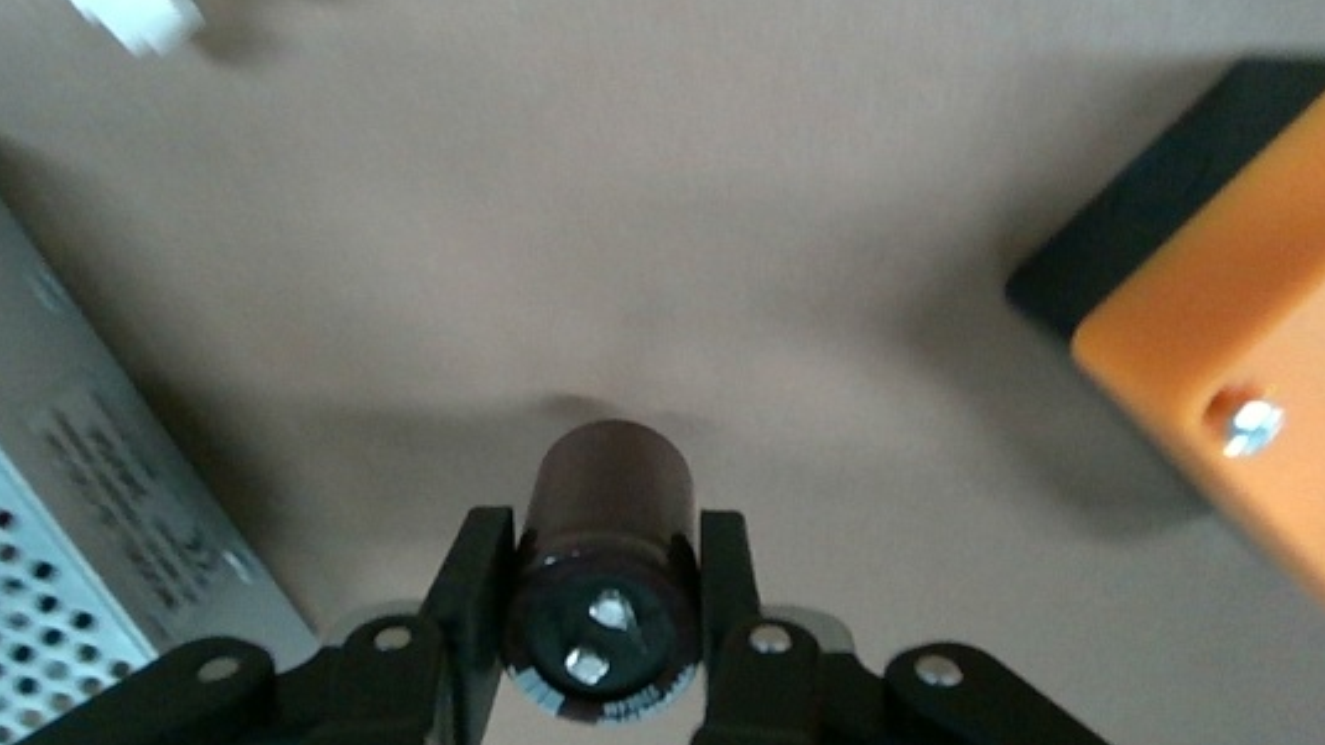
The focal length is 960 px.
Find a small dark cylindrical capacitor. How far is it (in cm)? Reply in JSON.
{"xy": [603, 563], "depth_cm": 13.6}
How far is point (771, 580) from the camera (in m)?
0.205
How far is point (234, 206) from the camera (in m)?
0.180
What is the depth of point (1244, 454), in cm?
13.3
